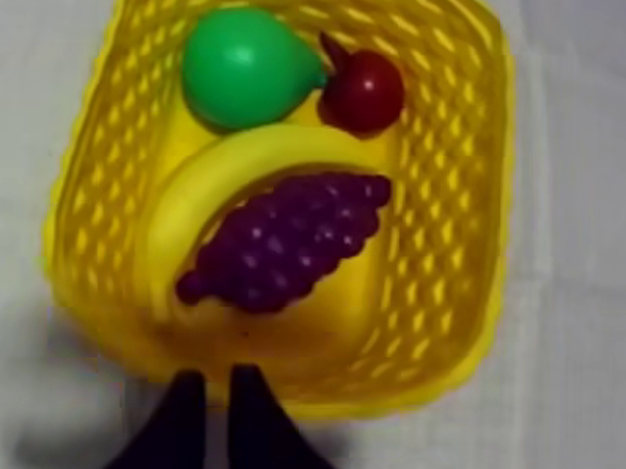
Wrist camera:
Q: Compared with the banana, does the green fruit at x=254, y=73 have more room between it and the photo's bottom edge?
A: Yes
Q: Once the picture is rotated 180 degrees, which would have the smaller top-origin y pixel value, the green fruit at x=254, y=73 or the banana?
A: The banana
